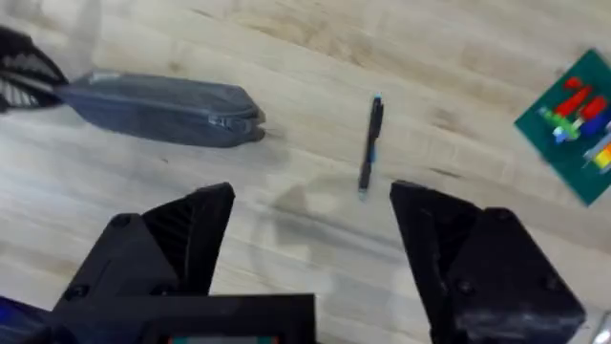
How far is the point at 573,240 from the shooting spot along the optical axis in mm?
499

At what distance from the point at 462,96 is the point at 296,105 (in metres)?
0.236

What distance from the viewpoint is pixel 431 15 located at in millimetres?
497

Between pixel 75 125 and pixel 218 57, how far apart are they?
0.212 meters

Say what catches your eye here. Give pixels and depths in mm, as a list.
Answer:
- dark pen (371,144): 485 mm
- bag (158,107): 384 mm

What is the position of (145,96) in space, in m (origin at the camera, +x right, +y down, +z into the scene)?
(-0.180, -0.077, 0.383)

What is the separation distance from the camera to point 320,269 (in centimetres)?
48.0

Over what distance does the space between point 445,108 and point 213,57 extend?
332 mm

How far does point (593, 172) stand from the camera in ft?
1.643

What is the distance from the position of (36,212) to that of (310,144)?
377mm

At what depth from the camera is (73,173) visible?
1.537ft

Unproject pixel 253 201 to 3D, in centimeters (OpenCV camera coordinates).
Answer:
(-7.7, 4.7, 47.9)

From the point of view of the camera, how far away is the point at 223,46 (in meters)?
0.484

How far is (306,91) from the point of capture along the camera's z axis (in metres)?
0.486

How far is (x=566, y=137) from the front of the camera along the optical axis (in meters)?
0.476
